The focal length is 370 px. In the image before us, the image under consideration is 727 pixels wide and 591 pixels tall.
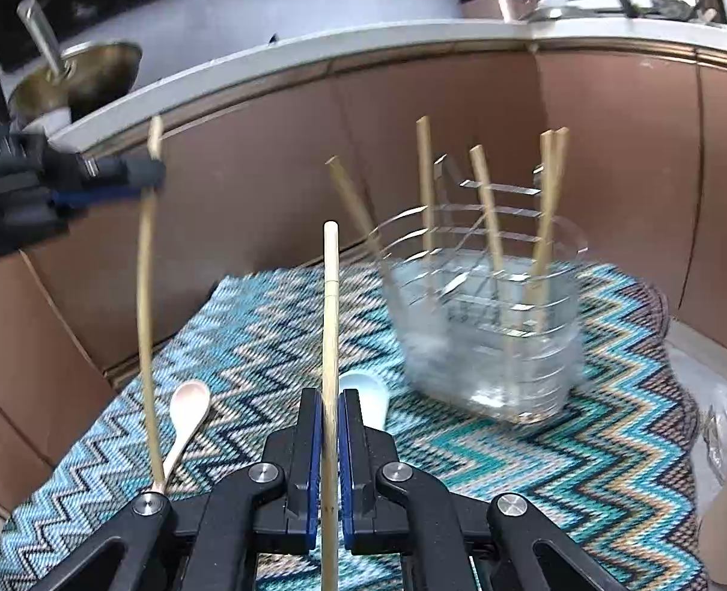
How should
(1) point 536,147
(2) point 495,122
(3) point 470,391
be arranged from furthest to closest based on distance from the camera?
1. (1) point 536,147
2. (2) point 495,122
3. (3) point 470,391

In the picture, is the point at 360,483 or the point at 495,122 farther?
the point at 495,122

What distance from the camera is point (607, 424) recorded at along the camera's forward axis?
0.219 metres

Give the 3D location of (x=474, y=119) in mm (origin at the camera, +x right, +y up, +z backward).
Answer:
(247, 378, -715)

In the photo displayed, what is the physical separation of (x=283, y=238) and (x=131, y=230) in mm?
251

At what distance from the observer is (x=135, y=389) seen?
1.276 feet

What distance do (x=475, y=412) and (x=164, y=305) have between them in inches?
19.58

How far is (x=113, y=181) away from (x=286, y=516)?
0.174 metres

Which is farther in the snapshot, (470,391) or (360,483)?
(470,391)

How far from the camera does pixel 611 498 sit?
0.172 metres

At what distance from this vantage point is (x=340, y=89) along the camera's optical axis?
1.818 feet

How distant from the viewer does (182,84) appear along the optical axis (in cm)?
42.4

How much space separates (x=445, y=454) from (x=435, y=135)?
2.032ft

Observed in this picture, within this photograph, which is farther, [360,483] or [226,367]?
[226,367]

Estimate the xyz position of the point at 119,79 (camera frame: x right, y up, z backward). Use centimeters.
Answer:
(-47.6, 44.5, -53.1)

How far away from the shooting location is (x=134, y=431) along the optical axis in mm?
329

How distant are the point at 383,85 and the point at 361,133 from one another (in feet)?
0.337

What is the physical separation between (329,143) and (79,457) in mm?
589

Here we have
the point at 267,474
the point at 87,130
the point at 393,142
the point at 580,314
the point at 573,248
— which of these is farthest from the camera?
the point at 573,248

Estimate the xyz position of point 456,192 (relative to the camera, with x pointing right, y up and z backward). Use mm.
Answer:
(203, 221, -761)

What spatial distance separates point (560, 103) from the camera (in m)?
0.762

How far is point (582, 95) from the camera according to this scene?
0.692 metres

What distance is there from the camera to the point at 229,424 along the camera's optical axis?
0.316 metres
